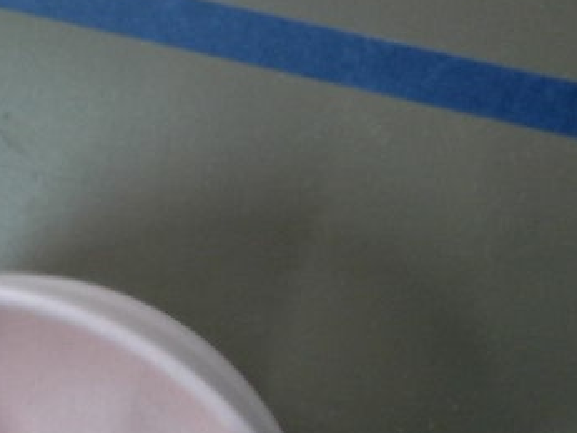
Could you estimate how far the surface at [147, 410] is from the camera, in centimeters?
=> ~17.3 centimeters
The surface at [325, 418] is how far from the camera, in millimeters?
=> ~171 millimeters
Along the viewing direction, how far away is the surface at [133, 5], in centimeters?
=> ~15.4 centimeters
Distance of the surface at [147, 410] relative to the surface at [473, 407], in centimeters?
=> ~7.2 centimeters
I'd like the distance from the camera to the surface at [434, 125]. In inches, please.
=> ~6.1 inches
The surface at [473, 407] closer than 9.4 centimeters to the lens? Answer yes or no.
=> no
